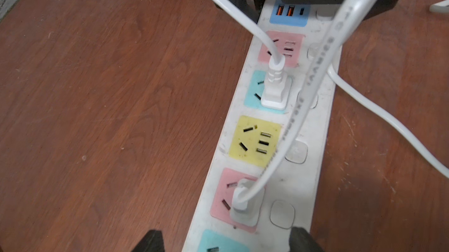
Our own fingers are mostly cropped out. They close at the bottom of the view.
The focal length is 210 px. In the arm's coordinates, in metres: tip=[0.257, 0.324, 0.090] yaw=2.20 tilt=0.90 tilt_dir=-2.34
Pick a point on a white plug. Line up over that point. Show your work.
White plug: pixel (244, 212)
Where the gripper would land: (247, 236)
Gap right in the picture ≈ -0.002 m
Gap up in the picture ≈ 0.015 m
Picture right, in the arm's axes = (cos(yaw), sin(yaw)) = (cos(2.20), sin(2.20)) = (-0.589, 0.808)
Picture up, in the arm's axes = (-sin(yaw), cos(yaw)) = (-0.808, -0.589)
Move = gap right × picture right + gap up × picture up = -0.002 × (-0.589, 0.808) + 0.015 × (-0.808, -0.589) = (-0.011, -0.010) m
Target = tip + move = (0.257, 0.324) + (-0.011, -0.010) = (0.246, 0.314) m
Length of the move = √((-0.011)² + (-0.010)²) = 0.015 m
Lined up already (within 0.02 m)? 0.015 < 0.02, so yes
